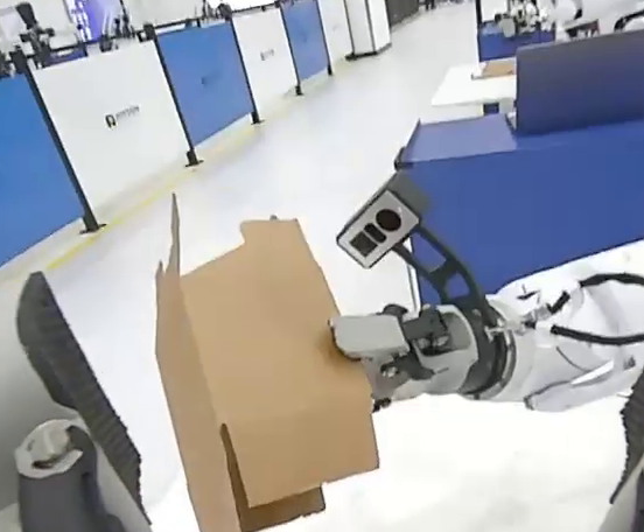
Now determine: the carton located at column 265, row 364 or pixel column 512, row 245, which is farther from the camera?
pixel column 512, row 245

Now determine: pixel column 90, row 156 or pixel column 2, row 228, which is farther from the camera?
pixel column 90, row 156

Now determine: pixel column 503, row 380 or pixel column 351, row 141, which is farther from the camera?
pixel column 351, row 141

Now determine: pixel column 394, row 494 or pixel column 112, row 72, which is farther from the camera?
pixel column 112, row 72

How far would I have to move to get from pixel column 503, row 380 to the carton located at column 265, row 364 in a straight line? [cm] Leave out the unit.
20

